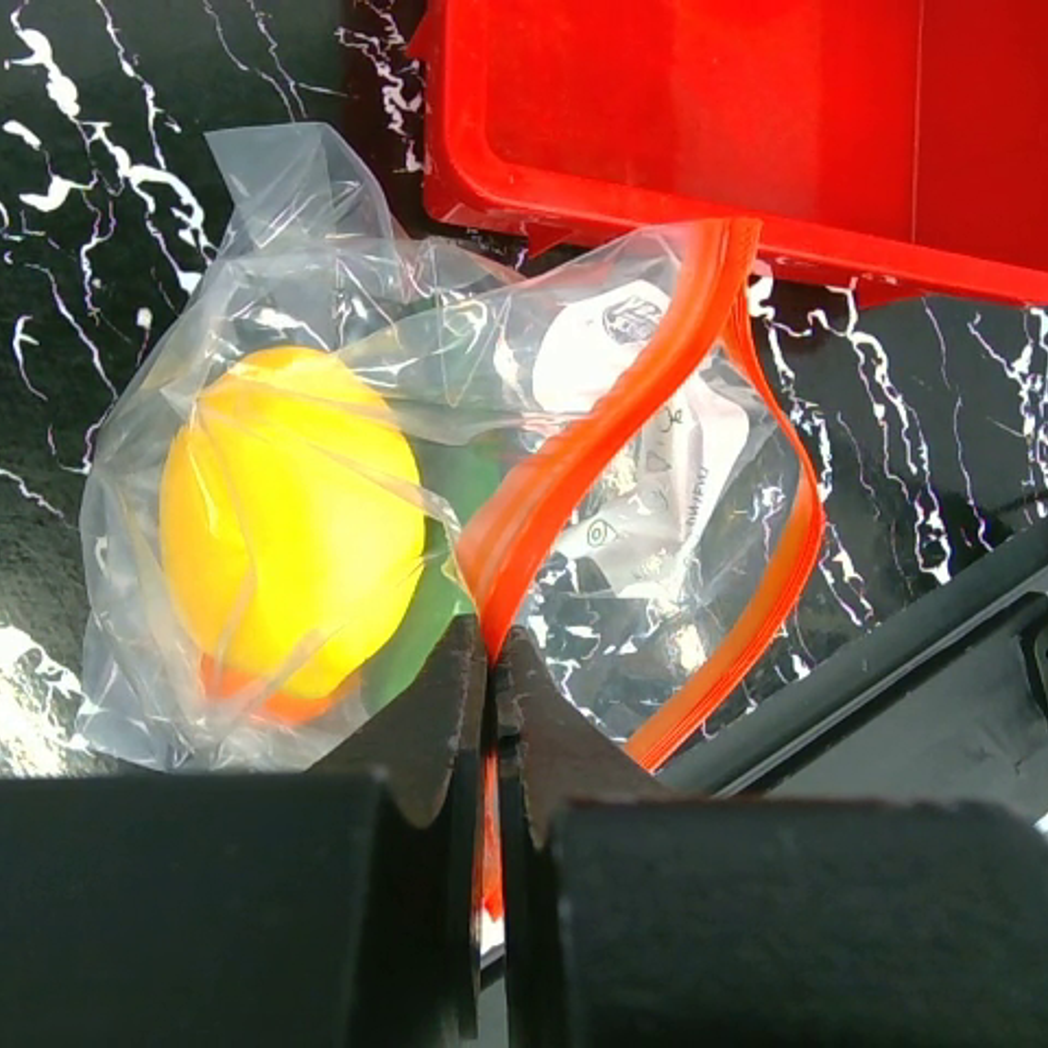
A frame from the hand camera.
Keeping the red tray at (902, 136) where it is, which way must the lemon be moved to reach it, right or left?
Answer: right
Ignoring left and right, is the red tray at (902, 136) up or down from the lemon in the picture?
Answer: up
Given a maximum jaw aperture of 40 mm, is the lemon too wide to be grasped between the jaws?
Answer: yes
Hey, can you tell me whether the red tray at (902, 136) is closer to the camera or farther from it than the lemon?
Answer: farther
